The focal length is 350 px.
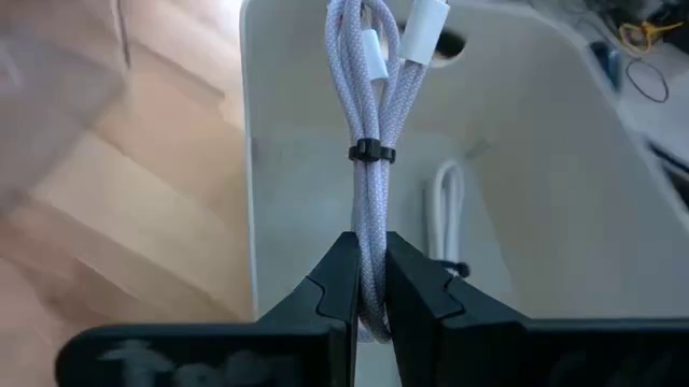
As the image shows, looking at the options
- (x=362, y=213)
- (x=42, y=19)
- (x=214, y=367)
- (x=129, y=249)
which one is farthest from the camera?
(x=42, y=19)

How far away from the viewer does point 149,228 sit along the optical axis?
146 mm

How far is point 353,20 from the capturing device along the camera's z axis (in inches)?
3.81

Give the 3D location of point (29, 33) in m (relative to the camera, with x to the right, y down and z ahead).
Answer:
(-0.150, -0.076, 0.167)

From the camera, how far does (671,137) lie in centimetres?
196.7

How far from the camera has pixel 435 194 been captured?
7.29 inches

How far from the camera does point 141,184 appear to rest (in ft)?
0.50

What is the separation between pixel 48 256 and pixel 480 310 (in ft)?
0.50

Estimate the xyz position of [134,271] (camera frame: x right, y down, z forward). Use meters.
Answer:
(-0.082, 0.031, 0.138)

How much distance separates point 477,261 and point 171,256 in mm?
146

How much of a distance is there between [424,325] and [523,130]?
0.13 m

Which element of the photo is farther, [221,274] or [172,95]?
[172,95]

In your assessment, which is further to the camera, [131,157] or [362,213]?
[131,157]

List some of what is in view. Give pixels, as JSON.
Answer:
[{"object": "bundled USB cable", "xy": [369, 128]}, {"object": "bin", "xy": [517, 171]}]

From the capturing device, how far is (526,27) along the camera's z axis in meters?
0.14

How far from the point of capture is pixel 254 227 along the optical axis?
15.6 cm

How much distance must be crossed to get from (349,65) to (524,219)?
129mm

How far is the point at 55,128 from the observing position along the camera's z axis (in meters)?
0.15
